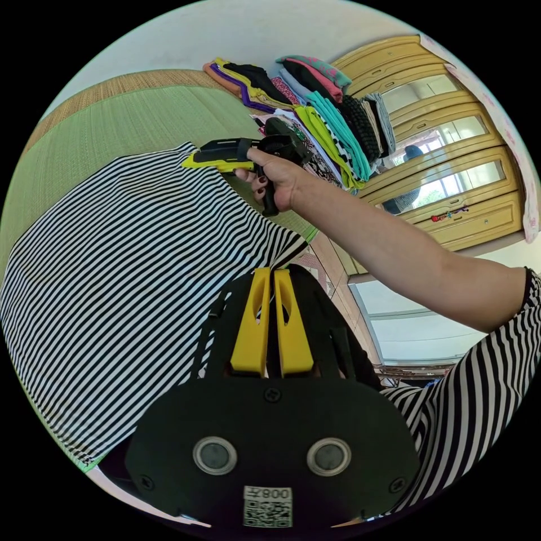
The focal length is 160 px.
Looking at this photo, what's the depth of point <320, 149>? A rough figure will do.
Approximately 19 in.
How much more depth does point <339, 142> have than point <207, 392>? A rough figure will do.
Point <339, 142> is farther by 16 in.
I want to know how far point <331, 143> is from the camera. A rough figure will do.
The camera is 18 in from point <331, 143>.
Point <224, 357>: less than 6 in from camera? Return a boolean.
true
